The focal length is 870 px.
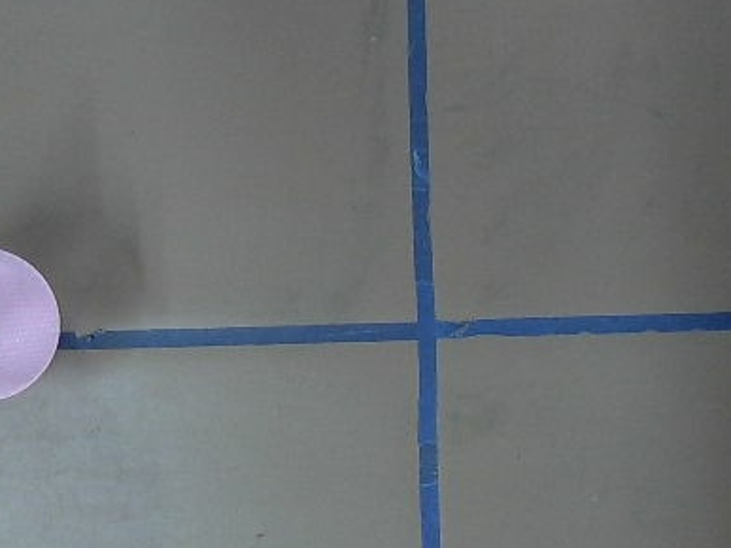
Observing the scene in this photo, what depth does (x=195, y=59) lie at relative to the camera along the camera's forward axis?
48.3 centimetres

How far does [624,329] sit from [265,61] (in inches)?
9.65

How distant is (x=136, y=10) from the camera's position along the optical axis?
1.586 feet

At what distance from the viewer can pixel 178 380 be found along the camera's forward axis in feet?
1.565

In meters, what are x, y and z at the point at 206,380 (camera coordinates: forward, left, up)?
(0.477, 0.087, -0.058)

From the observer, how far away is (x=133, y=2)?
484 millimetres

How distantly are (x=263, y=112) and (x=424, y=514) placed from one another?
0.778 ft

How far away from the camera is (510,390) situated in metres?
0.477

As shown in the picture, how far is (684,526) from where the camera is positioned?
47.4cm

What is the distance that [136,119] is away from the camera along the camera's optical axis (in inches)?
18.96

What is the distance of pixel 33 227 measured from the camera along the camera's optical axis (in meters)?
0.480

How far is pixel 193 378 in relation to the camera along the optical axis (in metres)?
0.477

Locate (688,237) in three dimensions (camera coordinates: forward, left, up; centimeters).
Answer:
(48.0, -17.8, 2.0)

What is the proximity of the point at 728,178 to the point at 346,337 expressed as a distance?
0.228m

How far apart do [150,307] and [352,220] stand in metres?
0.120

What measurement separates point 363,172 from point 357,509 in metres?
0.185

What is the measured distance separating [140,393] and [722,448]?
322 millimetres

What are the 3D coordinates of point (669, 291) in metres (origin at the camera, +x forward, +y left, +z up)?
(0.479, -0.168, -0.010)
